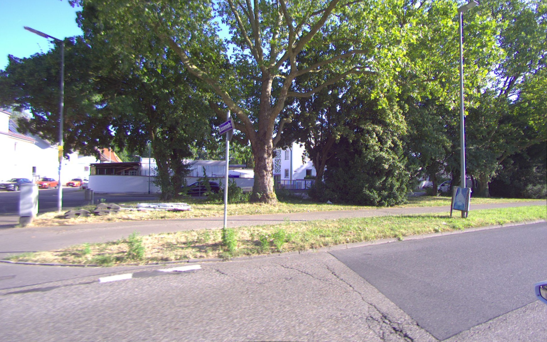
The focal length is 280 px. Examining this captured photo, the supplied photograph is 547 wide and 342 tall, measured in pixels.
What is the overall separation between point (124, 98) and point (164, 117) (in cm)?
468

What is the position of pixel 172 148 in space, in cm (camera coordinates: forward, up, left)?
(1958, 164, 719)

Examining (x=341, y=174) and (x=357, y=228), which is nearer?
(x=357, y=228)

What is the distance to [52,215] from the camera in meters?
9.93

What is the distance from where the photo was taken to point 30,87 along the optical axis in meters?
11.1

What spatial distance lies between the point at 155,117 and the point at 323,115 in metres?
10.9

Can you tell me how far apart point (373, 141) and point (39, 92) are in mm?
16576

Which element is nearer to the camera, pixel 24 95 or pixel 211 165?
pixel 24 95

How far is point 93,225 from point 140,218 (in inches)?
62.2

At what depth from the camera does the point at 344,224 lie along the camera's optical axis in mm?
8257

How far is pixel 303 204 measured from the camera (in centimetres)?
1551

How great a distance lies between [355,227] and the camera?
8012 millimetres

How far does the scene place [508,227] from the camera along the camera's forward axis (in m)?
9.74

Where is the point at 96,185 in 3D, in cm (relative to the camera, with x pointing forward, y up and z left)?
(2736, -115, 1751)

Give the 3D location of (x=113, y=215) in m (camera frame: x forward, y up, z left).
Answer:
(10.19, -1.49, 5.89)

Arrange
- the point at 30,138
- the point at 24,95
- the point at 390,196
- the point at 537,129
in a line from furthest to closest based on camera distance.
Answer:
the point at 30,138
the point at 537,129
the point at 390,196
the point at 24,95

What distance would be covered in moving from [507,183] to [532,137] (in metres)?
5.08

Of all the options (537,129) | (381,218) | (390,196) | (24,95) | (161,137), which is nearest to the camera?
(381,218)

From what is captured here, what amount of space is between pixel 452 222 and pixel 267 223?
6.31 m

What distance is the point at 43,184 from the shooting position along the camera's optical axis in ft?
128

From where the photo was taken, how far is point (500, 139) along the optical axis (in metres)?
27.7

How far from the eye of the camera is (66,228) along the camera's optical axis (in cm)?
817

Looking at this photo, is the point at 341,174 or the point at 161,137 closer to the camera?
the point at 161,137
